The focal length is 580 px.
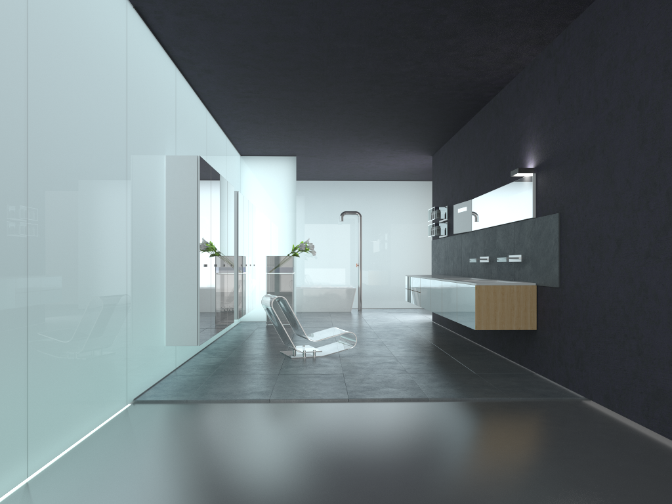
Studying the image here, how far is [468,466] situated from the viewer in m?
3.82

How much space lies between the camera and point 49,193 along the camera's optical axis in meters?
3.86

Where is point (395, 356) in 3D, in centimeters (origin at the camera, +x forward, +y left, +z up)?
(824, -84, -130)

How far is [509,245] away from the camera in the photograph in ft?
25.8

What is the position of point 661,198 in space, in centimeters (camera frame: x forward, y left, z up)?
(441, -247, 50)

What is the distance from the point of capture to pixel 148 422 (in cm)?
488

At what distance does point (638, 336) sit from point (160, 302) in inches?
189

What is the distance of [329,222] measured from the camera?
17.1 metres

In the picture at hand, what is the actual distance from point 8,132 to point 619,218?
4.66 m

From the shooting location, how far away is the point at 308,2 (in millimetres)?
5507

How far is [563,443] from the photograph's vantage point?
4307mm

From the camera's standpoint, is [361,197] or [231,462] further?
[361,197]

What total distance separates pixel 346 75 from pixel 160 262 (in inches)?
135

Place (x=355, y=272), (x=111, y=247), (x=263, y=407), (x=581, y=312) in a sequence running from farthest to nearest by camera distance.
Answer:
(x=355, y=272) > (x=581, y=312) > (x=263, y=407) > (x=111, y=247)

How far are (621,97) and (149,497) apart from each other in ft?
15.7

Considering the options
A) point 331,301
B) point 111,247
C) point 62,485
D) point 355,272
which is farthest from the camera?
point 355,272

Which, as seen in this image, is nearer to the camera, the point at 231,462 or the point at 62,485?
the point at 62,485

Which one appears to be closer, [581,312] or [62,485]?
[62,485]

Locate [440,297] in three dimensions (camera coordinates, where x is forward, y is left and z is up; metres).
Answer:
(8.91, -1.59, -0.50)

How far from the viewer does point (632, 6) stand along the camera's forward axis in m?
4.81

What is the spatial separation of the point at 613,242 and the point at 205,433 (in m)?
3.83

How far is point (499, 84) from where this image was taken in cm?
802

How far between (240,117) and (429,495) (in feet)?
25.7
